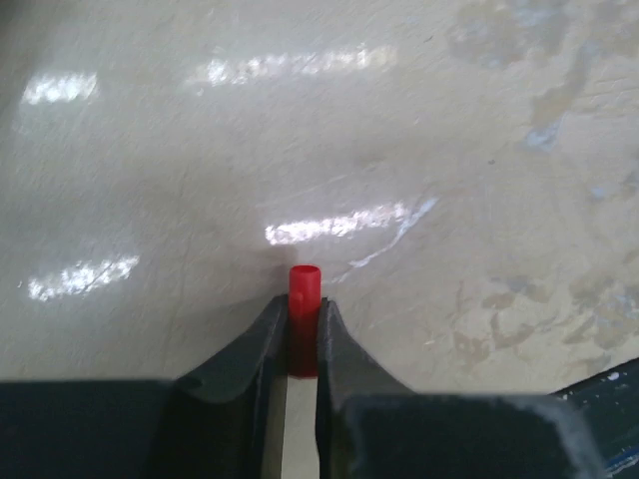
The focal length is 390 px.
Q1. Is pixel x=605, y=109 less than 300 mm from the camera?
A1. Yep.

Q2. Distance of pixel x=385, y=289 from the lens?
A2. 165 mm or so.

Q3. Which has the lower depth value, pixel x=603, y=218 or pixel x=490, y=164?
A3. Going with pixel x=490, y=164.

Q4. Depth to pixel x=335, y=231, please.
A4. Looks like 152 mm.

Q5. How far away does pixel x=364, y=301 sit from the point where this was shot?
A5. Around 163 mm.

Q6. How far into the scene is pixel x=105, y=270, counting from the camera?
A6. It's roughly 129 mm from the lens.

